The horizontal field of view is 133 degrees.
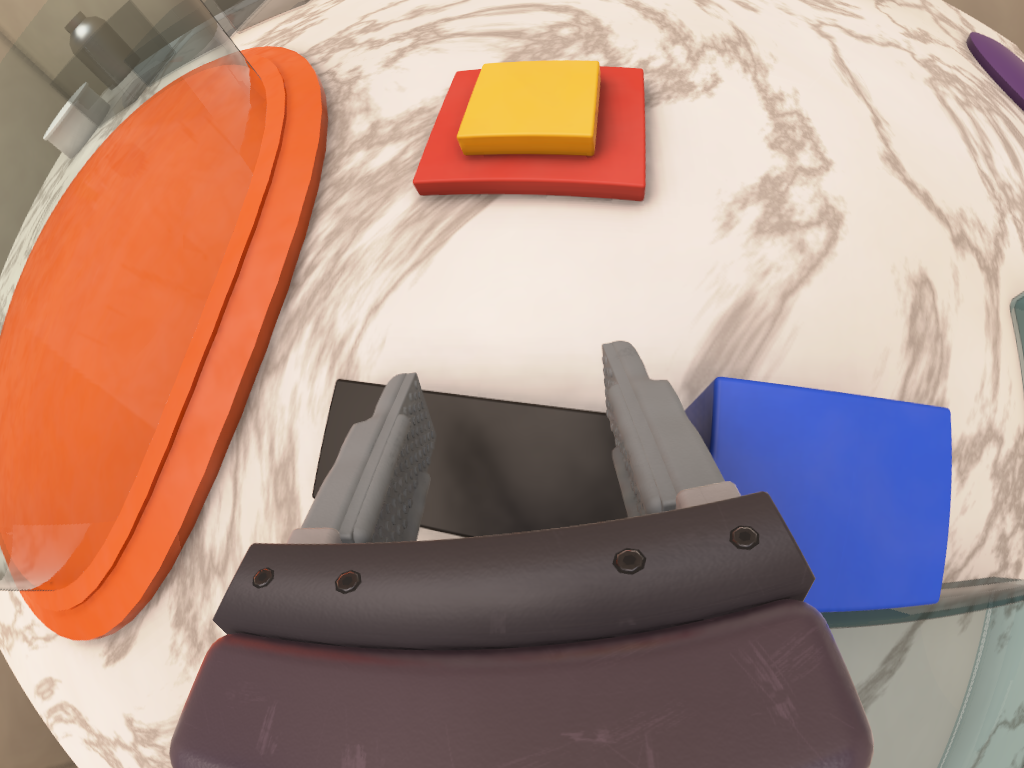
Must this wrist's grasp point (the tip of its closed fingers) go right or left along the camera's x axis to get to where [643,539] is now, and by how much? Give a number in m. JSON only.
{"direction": "right", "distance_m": 0.019}

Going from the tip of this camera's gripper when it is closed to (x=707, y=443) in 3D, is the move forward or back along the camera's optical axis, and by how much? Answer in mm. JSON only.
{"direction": "back", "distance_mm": 31}

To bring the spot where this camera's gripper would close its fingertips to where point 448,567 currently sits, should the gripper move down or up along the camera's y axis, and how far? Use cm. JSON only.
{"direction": "down", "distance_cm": 2.5}

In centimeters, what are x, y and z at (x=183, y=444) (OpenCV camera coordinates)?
(-21.1, 3.9, 22.6)

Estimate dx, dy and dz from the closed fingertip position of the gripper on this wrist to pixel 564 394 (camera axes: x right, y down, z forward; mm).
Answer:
(25, 2, 58)

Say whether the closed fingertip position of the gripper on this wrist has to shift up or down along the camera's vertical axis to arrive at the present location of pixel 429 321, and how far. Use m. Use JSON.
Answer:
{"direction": "up", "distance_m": 0.037}

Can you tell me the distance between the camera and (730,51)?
25.9 cm

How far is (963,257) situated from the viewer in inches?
7.17

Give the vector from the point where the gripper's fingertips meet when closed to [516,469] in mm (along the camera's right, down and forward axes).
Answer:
(1, 32, 22)

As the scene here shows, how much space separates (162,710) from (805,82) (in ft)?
2.357

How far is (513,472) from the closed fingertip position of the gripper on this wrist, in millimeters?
40

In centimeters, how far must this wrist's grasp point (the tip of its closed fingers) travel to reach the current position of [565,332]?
7.7

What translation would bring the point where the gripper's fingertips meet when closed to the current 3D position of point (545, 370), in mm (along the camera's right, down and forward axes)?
(16, -10, 63)

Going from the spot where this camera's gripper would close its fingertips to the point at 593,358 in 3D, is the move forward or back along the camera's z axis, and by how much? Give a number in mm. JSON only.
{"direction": "forward", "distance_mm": 60}

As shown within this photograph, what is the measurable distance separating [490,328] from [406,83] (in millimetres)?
249

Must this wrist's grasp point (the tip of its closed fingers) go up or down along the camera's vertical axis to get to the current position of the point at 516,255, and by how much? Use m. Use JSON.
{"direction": "up", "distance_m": 0.074}

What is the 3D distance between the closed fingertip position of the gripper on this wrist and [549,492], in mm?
46

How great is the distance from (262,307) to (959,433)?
0.436 m

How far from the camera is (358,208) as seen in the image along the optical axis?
269 millimetres

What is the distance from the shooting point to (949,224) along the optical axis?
7.47 inches
